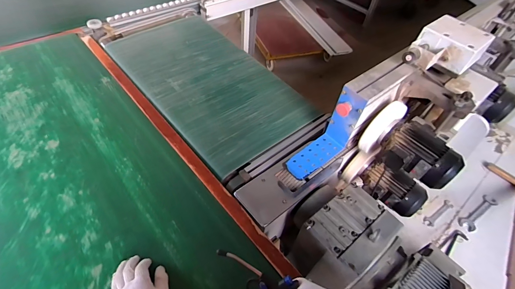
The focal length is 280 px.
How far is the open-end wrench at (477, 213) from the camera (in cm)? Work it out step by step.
Opposite edges: (494, 199), (467, 230)
True size across the line of sight ≈ 18.0 cm
Apparent size = √((494 - 467)² + (230 - 199)²) = 41 px
Depth = focal length × true size / apparent size = 280 × 18.0 / 41 = 122.9 cm
